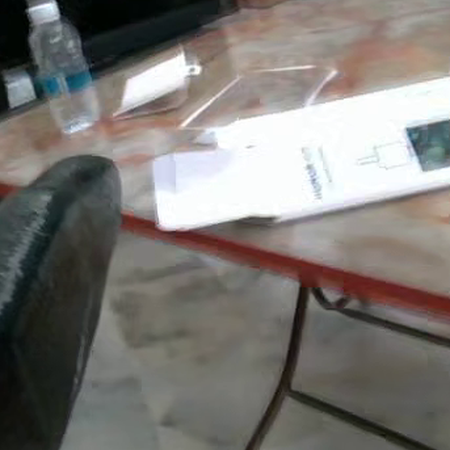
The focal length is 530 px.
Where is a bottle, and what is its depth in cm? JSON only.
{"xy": [64, 78], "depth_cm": 54.5}
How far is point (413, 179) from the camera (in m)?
0.304
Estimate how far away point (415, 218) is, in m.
0.286
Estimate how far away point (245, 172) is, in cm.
32.4
